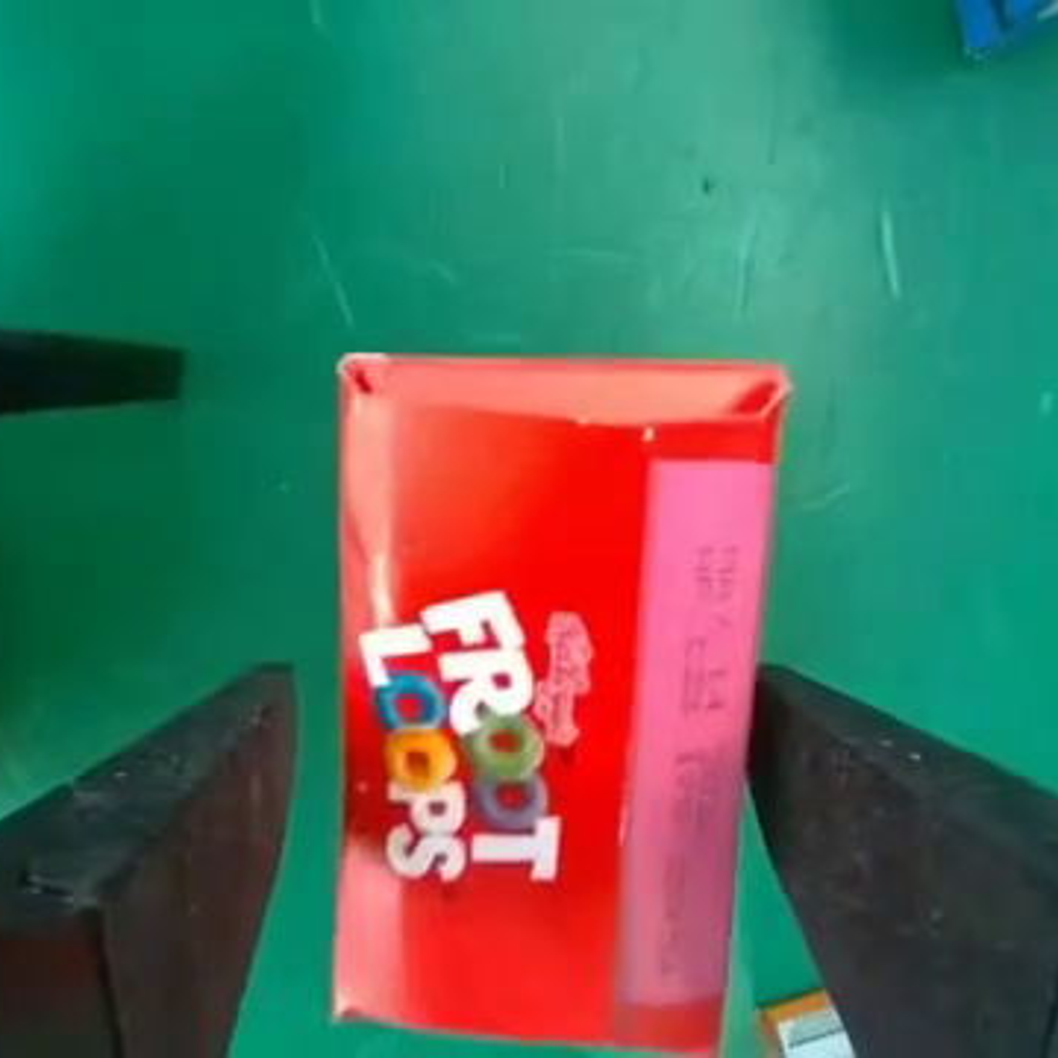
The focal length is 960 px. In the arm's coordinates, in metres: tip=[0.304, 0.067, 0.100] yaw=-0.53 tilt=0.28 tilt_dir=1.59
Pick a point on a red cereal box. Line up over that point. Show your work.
Red cereal box: at (551, 692)
Where the gripper would land: (522, 704)
Gap right in the image ≈ 0.003 m
Gap up in the image ≈ 0.005 m
Image right, in the arm's axes = (cos(yaw), sin(yaw)) = (cos(-0.53), sin(-0.53)) = (0.863, -0.506)
Image up, in the arm's axes = (-sin(yaw), cos(yaw)) = (0.506, 0.863)
Move = gap right × image right + gap up × image up = 0.003 × (0.863, -0.506) + 0.005 × (0.506, 0.863) = (0.005, 0.003) m
New position = tip + move = (0.304, 0.067) + (0.005, 0.003) = (0.309, 0.070) m
Distance to move = √(0.005² + 0.003²) = 0.006 m
Lined up to begin with (within 0.02 m)? 0.006 < 0.02, so yes
